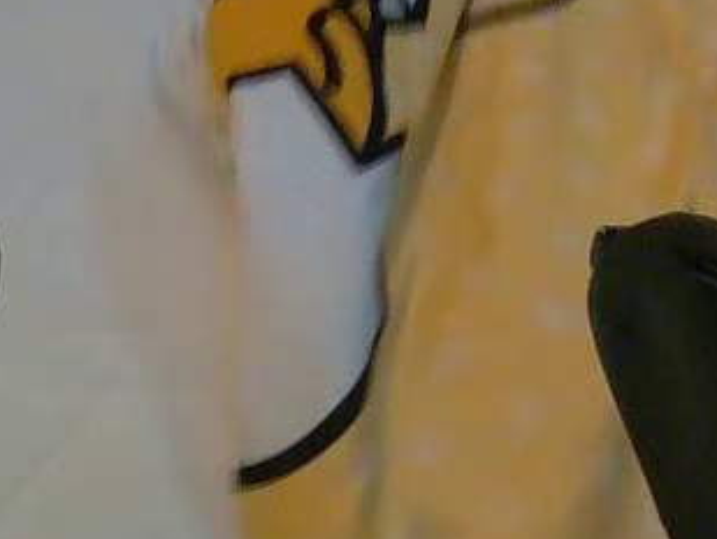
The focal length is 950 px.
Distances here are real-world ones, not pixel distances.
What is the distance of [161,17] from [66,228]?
0.398ft

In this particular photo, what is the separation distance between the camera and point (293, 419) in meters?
0.27

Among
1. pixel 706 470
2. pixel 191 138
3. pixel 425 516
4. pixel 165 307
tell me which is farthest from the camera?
pixel 191 138

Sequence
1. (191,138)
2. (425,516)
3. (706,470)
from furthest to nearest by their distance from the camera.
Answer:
(191,138) → (425,516) → (706,470)

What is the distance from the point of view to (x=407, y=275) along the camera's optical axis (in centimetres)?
30.1

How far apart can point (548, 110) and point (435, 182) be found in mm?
51

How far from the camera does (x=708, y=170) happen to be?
328mm

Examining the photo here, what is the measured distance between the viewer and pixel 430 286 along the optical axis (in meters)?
0.30

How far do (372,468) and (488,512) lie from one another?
0.111 ft

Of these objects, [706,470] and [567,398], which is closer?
[706,470]

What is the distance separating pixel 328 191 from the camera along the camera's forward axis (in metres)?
0.28

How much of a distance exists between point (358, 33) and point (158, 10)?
138mm

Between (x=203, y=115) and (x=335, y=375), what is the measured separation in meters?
0.14

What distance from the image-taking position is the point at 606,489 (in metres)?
0.29

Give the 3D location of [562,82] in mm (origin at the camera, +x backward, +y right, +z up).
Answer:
(-342, 71, 66)

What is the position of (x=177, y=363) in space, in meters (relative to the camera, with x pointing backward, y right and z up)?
(-0.300, -0.058, -0.030)

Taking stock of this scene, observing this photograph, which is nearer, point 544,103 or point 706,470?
point 706,470

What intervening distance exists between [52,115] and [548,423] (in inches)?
8.54

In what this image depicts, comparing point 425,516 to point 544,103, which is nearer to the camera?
point 425,516

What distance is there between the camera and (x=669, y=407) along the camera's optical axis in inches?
3.62

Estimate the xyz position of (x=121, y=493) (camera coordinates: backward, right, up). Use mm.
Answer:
(-277, -70, -65)

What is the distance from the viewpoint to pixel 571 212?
315mm

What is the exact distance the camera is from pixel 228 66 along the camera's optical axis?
29.9 centimetres
